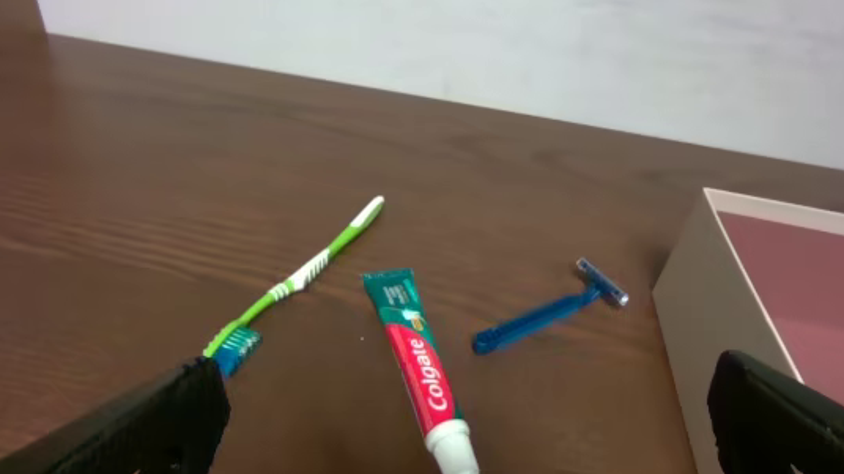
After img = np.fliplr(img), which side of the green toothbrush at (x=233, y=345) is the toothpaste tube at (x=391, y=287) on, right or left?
left
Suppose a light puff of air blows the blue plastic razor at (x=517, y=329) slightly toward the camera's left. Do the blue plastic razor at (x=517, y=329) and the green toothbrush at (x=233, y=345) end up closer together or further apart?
closer together
